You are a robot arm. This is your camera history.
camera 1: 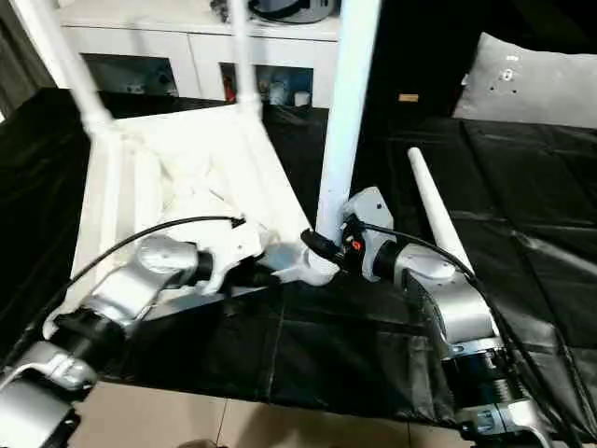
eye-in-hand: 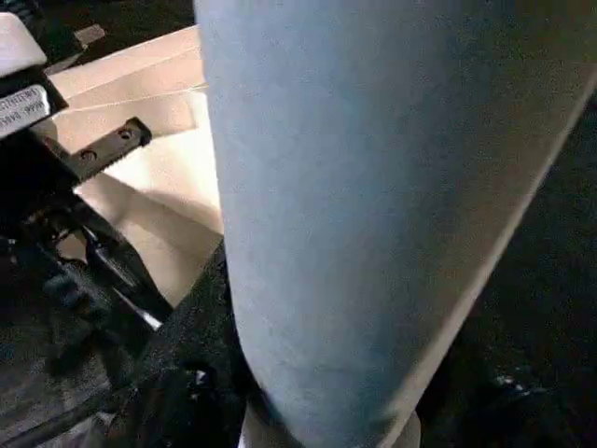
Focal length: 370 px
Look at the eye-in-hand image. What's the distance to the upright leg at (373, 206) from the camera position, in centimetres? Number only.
4.4
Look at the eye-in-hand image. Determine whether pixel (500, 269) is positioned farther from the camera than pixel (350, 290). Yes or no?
yes
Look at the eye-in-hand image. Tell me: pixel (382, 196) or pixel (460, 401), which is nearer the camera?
pixel (382, 196)
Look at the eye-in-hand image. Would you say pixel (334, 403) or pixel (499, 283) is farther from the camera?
pixel (499, 283)
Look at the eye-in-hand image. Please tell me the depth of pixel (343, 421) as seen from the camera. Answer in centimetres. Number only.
7.6
